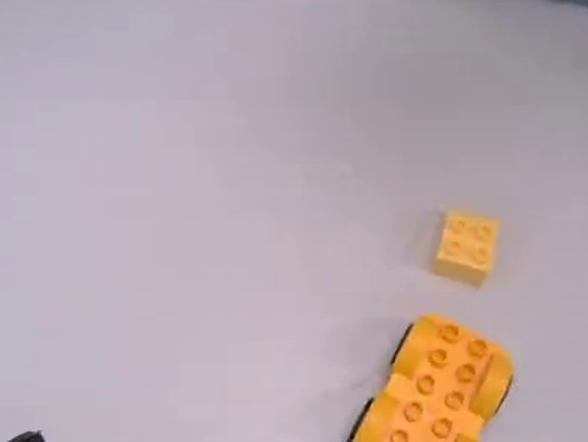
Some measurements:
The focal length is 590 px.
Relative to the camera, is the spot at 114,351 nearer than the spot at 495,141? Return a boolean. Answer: True
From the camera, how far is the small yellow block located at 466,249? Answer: 33.6 centimetres
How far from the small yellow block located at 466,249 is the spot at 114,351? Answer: 20.6 centimetres
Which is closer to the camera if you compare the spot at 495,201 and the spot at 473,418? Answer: The spot at 473,418
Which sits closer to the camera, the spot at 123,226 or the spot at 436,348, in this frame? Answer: The spot at 436,348
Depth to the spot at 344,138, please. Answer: 41.0 centimetres
